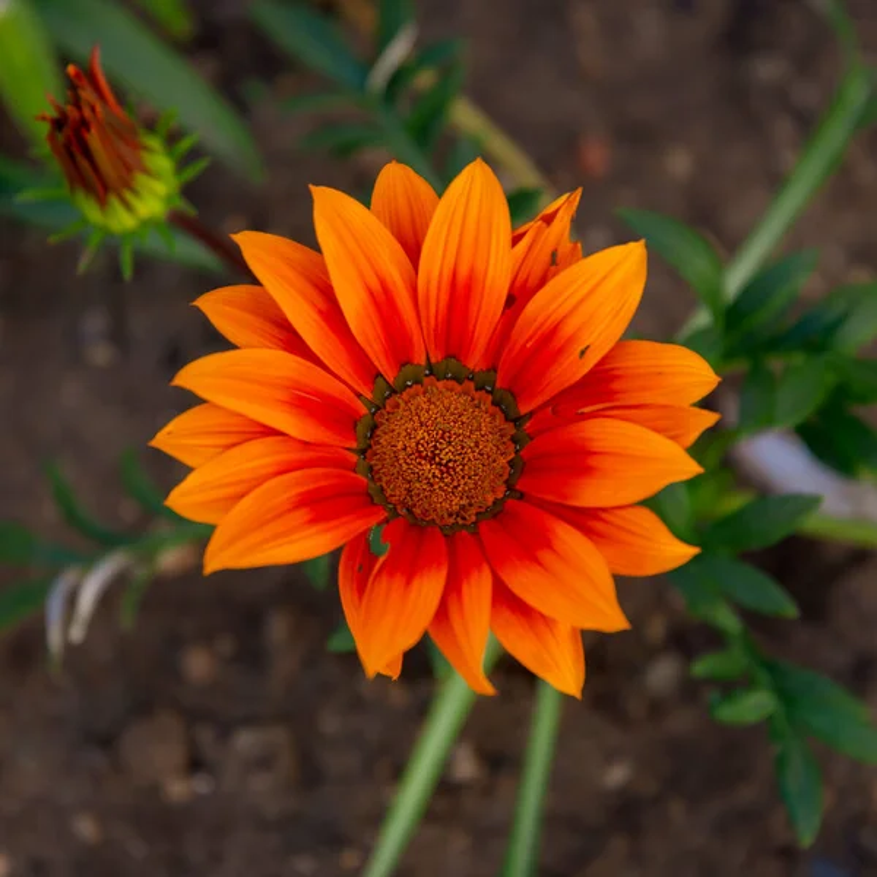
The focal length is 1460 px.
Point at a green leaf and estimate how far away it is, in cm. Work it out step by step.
Location: (760, 522)
Edge pixels: (706, 543), (819, 500)
Apparent span = √((819 - 706)² + (543 - 500)²) = 121 px
Physical span ≈ 1.9 cm
Distance = focal length · physical span / apparent span = 1460 · 1.9 / 121 = 22.9 cm
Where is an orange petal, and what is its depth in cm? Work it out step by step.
Location: (465, 266)
Edge pixels: (453, 355), (480, 160)
Apparent span = √((480 - 453)² + (355 - 160)²) = 197 px
Physical span ≈ 2.6 cm
Distance = focal length · physical span / apparent span = 1460 · 2.6 / 197 = 19.3 cm
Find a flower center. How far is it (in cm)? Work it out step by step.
Location: (442, 452)
Edge pixels: (395, 395), (491, 512)
Apparent span = √((491 - 395)² + (512 - 395)²) = 151 px
Physical span ≈ 2.1 cm
Distance = focal length · physical span / apparent span = 1460 · 2.1 / 151 = 20.3 cm
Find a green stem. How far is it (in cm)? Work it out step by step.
Location: (801, 179)
Edge pixels: (728, 298), (868, 76)
Apparent span = √((868 - 728)² + (298 - 76)²) = 262 px
Physical span ≈ 5.1 cm
Distance = focal length · physical span / apparent span = 1460 · 5.1 / 262 = 28.4 cm
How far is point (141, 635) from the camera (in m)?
0.348
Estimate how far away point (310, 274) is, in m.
0.195
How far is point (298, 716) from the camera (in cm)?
33.8
